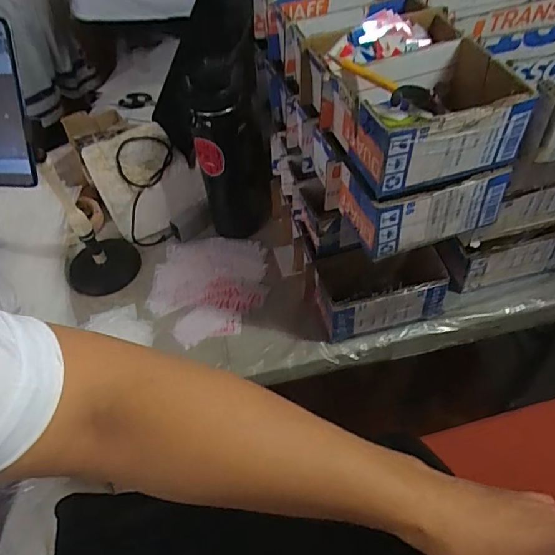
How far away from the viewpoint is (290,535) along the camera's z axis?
0.371 m

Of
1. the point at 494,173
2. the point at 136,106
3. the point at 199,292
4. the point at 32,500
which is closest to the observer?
the point at 494,173

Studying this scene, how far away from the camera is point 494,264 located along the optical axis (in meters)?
0.660

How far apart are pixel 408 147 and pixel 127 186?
0.466 metres

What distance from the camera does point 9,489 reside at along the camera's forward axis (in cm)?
88.3

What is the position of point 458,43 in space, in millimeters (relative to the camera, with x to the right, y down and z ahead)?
(191, -246, 517)

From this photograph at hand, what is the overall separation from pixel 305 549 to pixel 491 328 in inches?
16.76

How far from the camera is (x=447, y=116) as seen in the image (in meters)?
0.415

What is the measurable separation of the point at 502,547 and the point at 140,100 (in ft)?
3.814

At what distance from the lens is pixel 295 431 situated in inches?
12.15

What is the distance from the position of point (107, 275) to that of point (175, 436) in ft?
1.818

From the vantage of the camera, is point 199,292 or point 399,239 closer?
point 399,239

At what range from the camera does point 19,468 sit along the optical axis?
272 mm

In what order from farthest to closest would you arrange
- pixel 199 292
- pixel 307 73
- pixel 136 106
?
pixel 136 106 → pixel 199 292 → pixel 307 73

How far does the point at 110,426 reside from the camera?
0.908 ft

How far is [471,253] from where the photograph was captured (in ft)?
2.106

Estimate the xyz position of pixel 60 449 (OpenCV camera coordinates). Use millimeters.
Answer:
(-121, 96, 273)

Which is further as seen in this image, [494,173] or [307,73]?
[307,73]

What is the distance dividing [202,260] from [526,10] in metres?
0.532

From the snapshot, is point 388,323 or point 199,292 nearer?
point 388,323

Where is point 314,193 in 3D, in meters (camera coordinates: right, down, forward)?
(0.049, -0.110, 0.645)

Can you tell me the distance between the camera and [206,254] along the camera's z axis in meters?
0.790

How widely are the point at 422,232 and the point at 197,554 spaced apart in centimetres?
36.2
